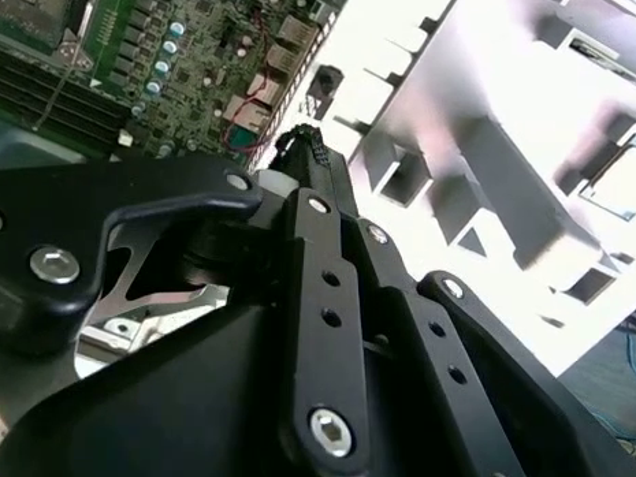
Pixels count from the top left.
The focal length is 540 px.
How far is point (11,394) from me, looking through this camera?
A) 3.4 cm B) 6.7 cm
B) 6.7 cm
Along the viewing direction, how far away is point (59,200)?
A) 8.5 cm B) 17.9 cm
A) 8.5 cm
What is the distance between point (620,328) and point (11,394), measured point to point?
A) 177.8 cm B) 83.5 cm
A) 177.8 cm
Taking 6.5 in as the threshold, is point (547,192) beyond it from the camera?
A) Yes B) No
A) Yes
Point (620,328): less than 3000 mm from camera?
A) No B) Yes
B) Yes
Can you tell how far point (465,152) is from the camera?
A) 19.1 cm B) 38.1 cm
B) 38.1 cm
